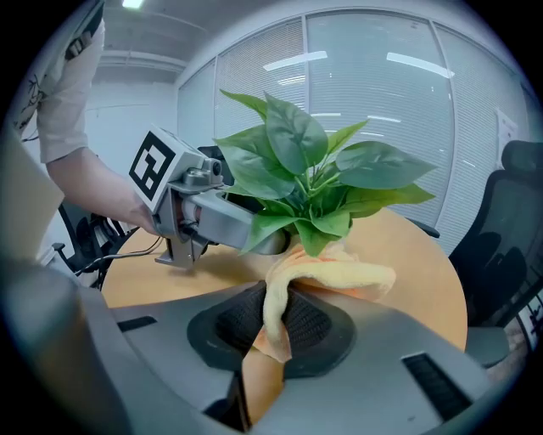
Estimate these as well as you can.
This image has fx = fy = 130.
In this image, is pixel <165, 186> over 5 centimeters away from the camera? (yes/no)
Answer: Yes
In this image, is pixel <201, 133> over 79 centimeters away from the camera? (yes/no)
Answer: Yes
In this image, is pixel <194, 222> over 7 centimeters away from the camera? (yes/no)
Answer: Yes
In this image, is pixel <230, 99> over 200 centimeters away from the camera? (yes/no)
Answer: No
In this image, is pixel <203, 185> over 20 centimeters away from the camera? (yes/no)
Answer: No
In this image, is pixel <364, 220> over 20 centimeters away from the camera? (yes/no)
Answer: Yes
